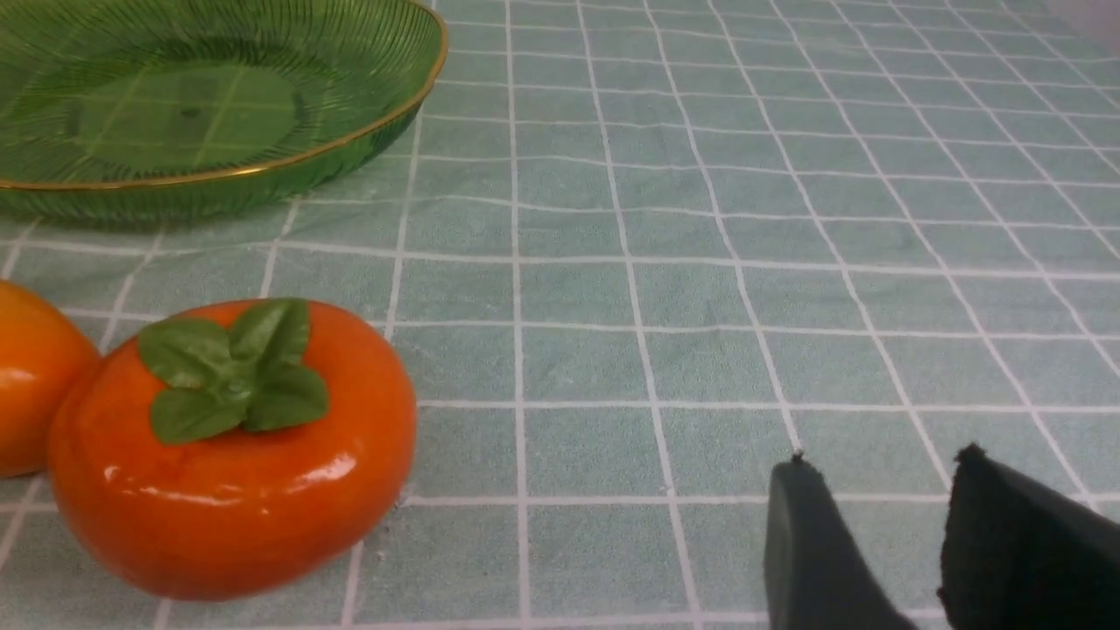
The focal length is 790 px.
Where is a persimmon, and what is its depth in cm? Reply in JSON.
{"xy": [234, 427], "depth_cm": 19.1}
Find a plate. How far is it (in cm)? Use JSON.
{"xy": [192, 106], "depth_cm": 39.7}
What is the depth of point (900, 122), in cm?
46.0
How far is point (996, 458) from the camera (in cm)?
28.0
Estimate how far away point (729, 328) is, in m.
0.315
